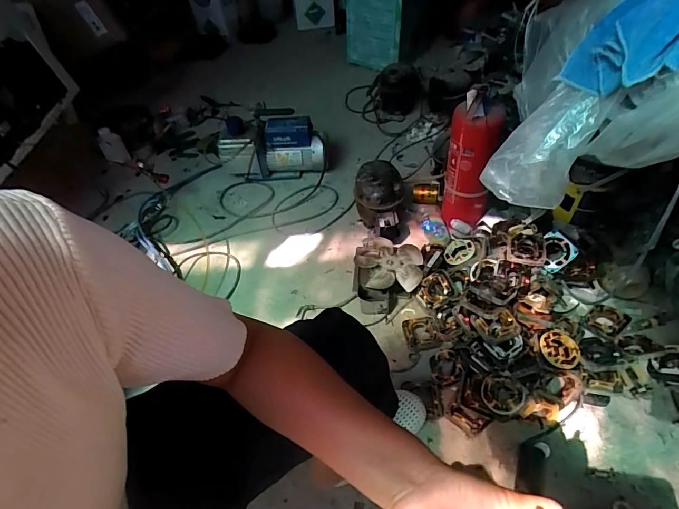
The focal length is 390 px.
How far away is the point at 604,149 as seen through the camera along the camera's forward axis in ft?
1.711

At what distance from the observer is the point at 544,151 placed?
56.9 cm

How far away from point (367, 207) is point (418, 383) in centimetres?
50.6

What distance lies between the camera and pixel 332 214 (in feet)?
4.173

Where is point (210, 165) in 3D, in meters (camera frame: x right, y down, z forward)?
(-0.475, -0.329, 1.429)

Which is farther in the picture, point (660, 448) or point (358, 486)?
point (660, 448)

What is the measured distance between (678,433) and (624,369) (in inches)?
5.90

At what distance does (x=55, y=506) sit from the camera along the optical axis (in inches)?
8.88

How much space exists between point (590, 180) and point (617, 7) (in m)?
0.586

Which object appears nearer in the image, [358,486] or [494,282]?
[358,486]

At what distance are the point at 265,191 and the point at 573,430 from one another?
1.127 m

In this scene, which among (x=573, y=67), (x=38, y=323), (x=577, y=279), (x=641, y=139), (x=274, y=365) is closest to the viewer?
(x=38, y=323)

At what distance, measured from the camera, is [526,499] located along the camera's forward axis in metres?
0.297

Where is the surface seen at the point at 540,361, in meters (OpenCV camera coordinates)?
(0.422, 0.225, 0.816)

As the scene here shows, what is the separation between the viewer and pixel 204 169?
145.4cm

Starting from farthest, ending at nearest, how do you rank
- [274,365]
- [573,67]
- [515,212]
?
[515,212], [573,67], [274,365]

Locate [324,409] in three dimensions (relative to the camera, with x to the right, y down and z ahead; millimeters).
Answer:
(-13, 138, 345)

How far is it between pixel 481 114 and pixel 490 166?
0.335m

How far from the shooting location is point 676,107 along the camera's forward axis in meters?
0.404

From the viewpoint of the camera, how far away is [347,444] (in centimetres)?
33.1

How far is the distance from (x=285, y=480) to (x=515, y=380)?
0.502 m

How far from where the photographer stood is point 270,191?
1.388 m

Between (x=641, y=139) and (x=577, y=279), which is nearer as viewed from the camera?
(x=641, y=139)
